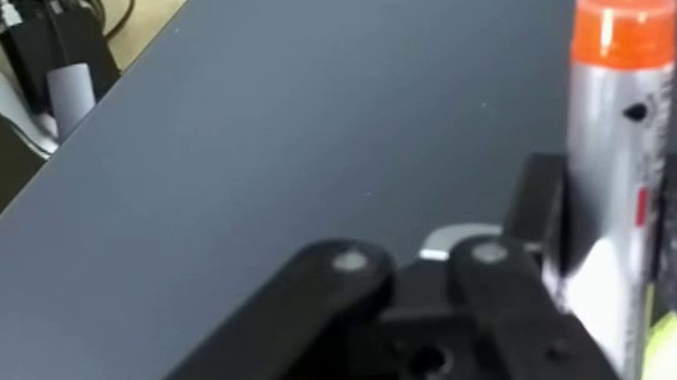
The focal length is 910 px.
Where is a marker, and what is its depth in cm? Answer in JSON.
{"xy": [625, 15], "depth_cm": 15.1}
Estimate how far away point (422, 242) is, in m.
0.39
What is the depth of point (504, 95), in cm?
42.2
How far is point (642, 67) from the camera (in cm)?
15.3
